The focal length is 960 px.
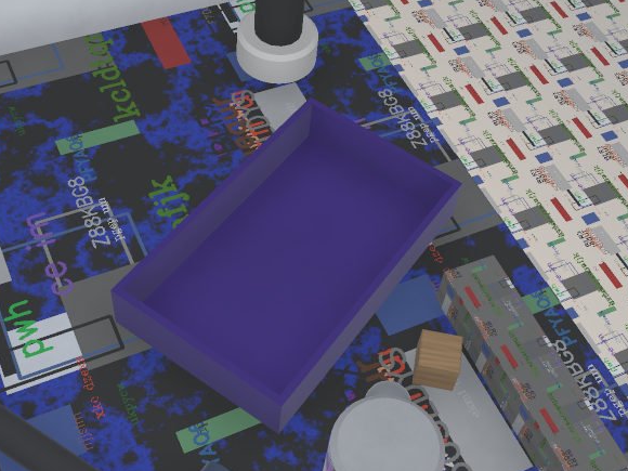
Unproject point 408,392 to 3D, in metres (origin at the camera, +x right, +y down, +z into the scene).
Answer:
(0.069, 0.114, 0.693)

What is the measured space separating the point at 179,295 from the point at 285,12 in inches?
10.39

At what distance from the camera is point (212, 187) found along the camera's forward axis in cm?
79.0

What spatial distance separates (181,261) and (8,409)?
0.169 m

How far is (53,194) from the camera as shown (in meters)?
0.774

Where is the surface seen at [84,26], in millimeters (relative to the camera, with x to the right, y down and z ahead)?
(-214, -196, 901)

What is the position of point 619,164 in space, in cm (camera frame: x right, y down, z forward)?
(66.1, -15.4, 204.6)

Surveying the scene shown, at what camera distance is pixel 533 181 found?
199.7cm

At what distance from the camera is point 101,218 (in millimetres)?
763

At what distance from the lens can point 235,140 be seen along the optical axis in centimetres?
82.3

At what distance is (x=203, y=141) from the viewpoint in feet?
2.688

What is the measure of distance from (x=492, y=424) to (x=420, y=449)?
16.3 cm

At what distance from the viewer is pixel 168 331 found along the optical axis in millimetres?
662

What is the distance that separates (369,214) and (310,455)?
0.214m

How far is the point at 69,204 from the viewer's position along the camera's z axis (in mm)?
769

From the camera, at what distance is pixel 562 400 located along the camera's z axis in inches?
25.81
